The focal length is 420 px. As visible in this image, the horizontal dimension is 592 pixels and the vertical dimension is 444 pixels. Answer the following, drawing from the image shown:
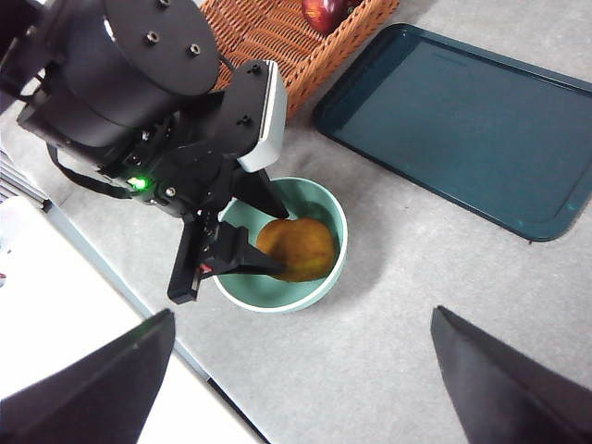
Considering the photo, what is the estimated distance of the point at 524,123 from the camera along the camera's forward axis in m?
0.38

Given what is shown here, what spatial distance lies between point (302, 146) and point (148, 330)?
355 millimetres

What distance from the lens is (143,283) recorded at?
0.42 meters

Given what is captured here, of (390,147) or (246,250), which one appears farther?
(390,147)

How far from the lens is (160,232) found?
1.451 ft

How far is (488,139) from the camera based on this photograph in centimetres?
38.4

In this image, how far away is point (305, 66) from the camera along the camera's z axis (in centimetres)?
40.6

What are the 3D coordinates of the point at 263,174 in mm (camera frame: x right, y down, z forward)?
(-31, -36, 320)

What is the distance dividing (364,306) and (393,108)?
20.7cm

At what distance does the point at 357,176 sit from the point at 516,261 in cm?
15.8

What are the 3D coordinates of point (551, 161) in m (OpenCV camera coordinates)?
(0.213, -0.051, 0.359)

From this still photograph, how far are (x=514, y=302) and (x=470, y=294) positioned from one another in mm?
32

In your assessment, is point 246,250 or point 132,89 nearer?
point 132,89

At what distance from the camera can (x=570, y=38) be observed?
0.41 m

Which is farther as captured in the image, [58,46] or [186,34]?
[186,34]

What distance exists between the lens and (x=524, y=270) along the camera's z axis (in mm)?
330

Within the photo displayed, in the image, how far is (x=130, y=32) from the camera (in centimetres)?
17.1
